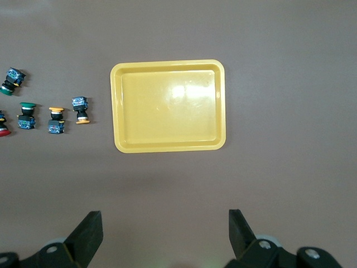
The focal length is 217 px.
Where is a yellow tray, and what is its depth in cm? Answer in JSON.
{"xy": [168, 106], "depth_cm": 66.1}
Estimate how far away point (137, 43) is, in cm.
64.5
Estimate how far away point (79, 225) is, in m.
0.127
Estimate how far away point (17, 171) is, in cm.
69.1
